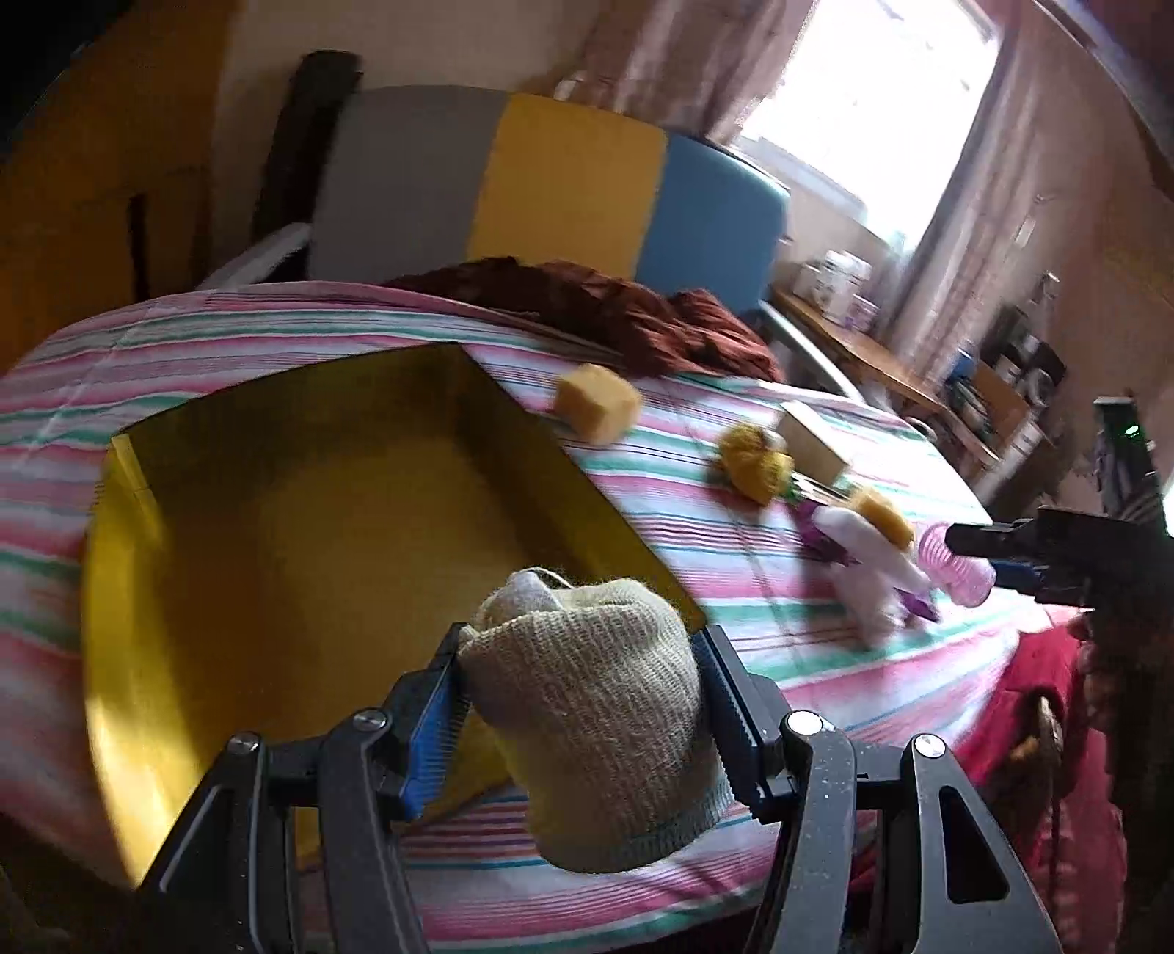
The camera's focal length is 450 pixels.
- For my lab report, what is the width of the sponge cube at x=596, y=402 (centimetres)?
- 7.0cm
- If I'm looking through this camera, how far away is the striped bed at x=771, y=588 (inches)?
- 12.1in
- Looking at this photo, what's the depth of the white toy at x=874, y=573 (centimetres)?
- 30.1cm
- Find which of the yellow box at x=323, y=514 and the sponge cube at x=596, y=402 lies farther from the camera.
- the sponge cube
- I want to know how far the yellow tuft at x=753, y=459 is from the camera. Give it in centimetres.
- 35.9cm
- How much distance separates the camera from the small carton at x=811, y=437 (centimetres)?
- 42.9cm
